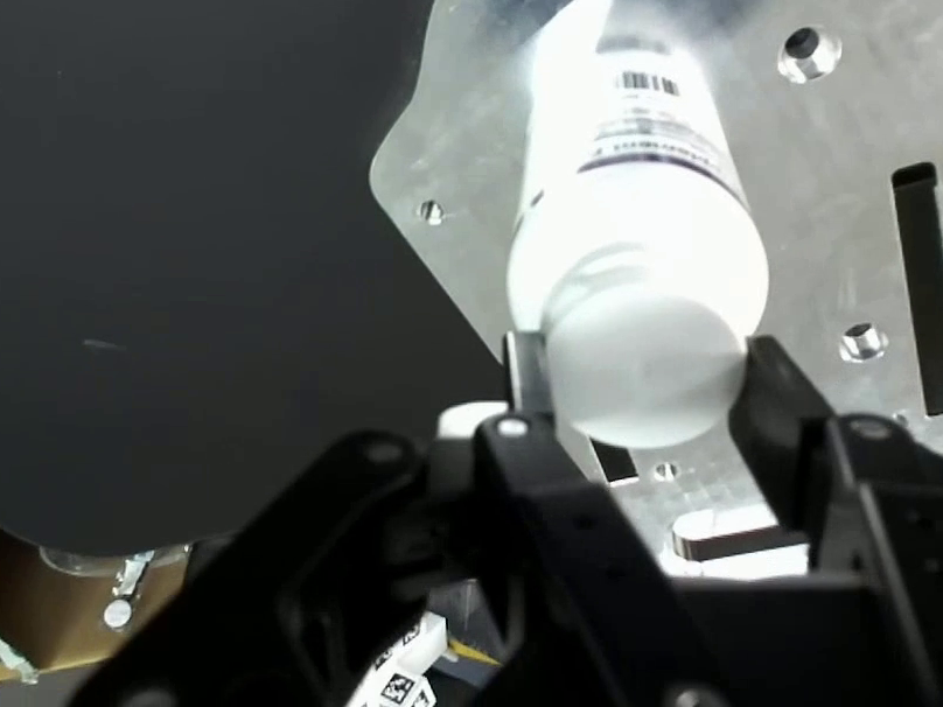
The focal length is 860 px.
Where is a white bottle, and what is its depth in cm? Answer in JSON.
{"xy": [640, 256], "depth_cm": 15.9}
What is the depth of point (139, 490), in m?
0.376
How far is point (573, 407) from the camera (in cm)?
16.5
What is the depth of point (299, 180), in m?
0.282
